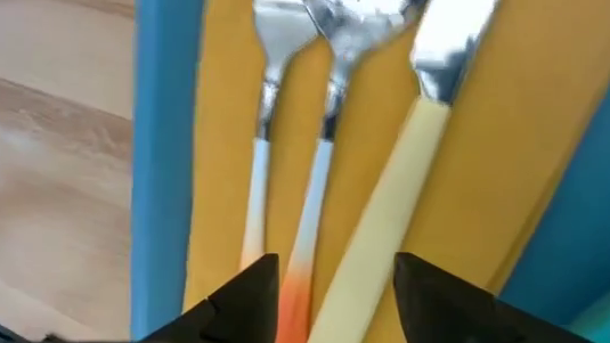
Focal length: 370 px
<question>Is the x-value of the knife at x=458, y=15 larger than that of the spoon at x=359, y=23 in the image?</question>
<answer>yes</answer>
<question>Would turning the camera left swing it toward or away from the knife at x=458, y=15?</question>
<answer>away from</answer>
